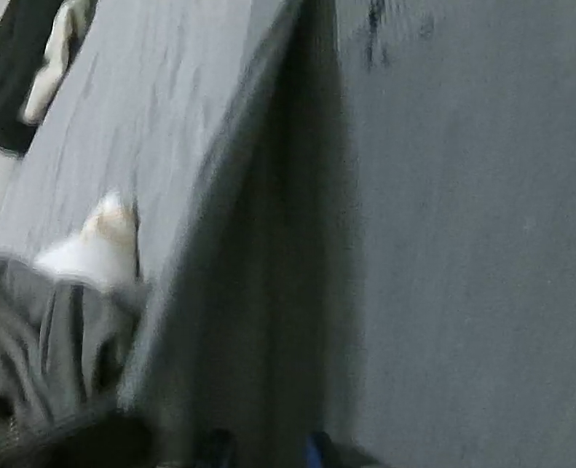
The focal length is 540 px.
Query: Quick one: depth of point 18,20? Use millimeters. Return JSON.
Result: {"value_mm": 869}
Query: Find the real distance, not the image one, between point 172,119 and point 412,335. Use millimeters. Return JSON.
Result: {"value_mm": 271}
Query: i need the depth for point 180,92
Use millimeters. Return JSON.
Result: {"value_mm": 378}
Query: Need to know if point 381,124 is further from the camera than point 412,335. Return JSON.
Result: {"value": true}
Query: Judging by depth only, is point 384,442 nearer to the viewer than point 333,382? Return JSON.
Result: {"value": true}
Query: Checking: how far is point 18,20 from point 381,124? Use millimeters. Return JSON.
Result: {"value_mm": 933}
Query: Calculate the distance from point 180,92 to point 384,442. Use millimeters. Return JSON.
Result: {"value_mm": 297}
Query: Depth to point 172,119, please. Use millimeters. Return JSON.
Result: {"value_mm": 378}
